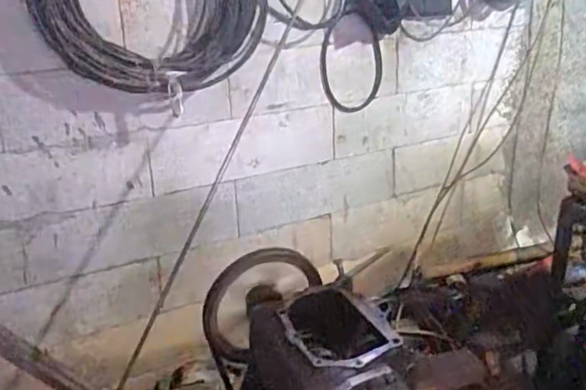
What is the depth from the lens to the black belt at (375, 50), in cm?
185.8
